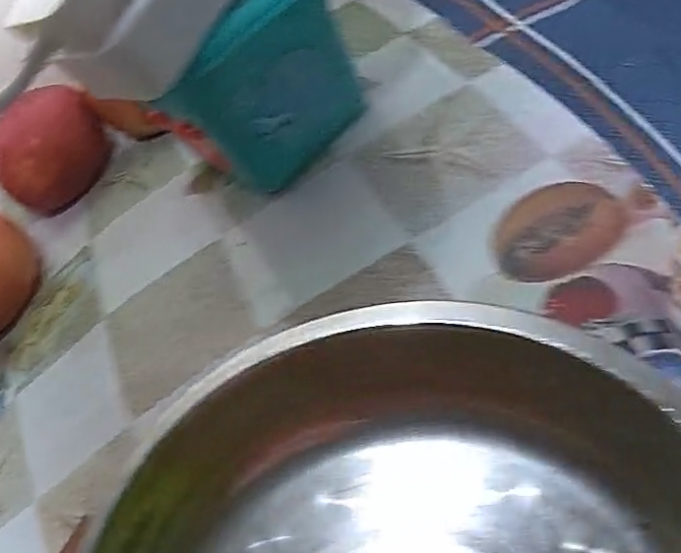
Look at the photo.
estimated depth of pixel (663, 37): 9.8 inches
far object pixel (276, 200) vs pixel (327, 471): pixel (276, 200)
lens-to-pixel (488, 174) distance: 9.3 inches
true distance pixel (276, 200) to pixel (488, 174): 3.7 inches
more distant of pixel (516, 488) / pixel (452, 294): pixel (452, 294)
